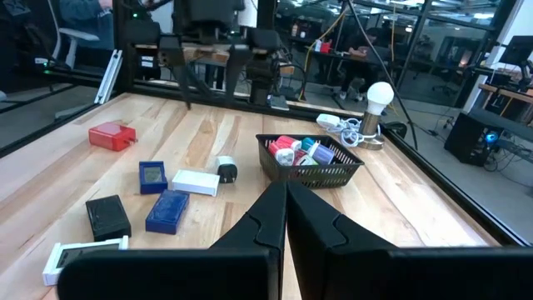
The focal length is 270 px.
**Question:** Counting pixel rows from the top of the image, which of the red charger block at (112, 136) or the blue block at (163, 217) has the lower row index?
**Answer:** The red charger block

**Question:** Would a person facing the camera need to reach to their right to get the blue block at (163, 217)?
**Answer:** Yes

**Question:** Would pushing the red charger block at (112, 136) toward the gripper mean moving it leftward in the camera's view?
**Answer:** No

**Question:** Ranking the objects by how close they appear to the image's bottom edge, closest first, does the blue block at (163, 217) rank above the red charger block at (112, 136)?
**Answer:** Yes

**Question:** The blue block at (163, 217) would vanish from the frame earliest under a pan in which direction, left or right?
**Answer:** Right

